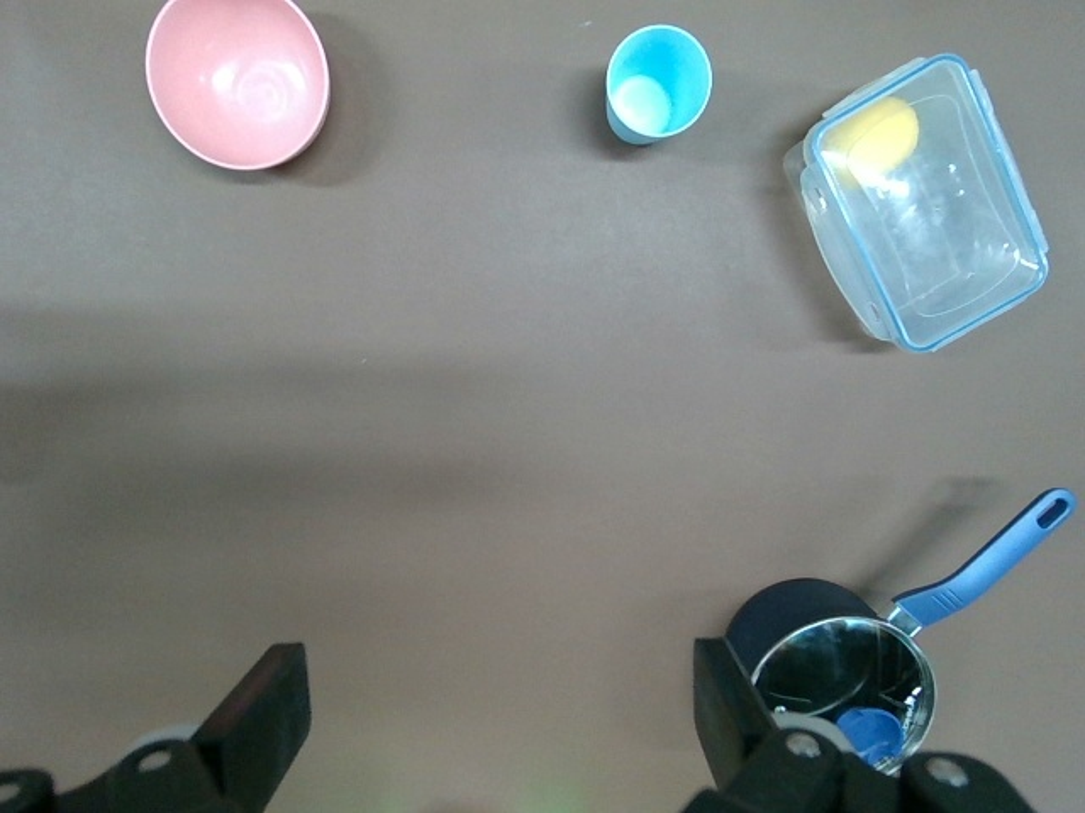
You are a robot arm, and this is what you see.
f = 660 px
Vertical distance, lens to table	23.0 inches
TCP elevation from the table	17.1 inches
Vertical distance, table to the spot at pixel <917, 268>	2.2 inches
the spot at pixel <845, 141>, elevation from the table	2.6 inches
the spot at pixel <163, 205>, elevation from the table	0.0 inches
